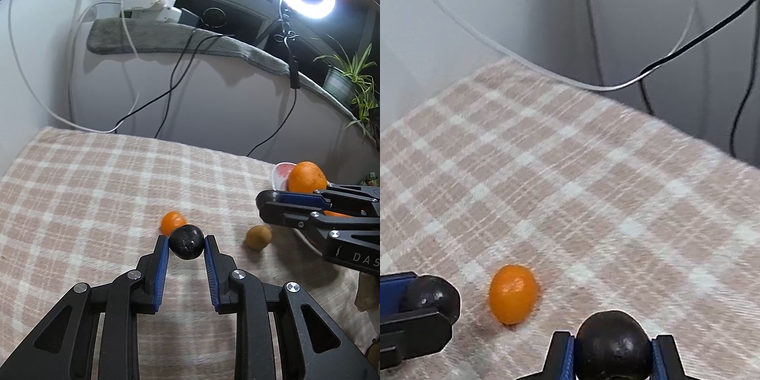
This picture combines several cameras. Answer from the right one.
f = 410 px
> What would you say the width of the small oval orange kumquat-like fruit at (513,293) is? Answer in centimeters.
2.5
